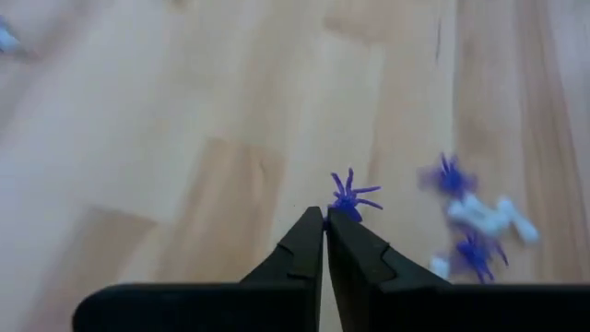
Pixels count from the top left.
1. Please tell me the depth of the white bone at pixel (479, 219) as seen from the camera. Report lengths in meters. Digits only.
0.154
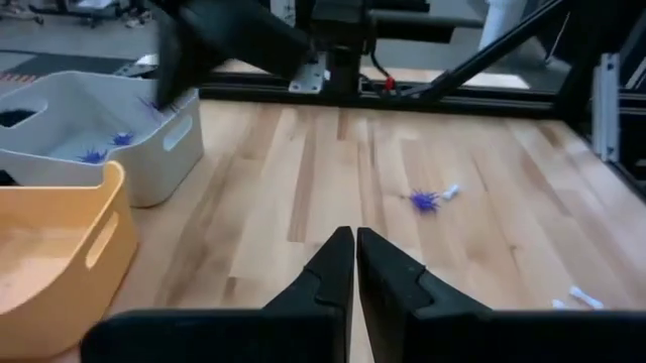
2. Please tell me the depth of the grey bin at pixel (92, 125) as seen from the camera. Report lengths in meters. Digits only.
0.437
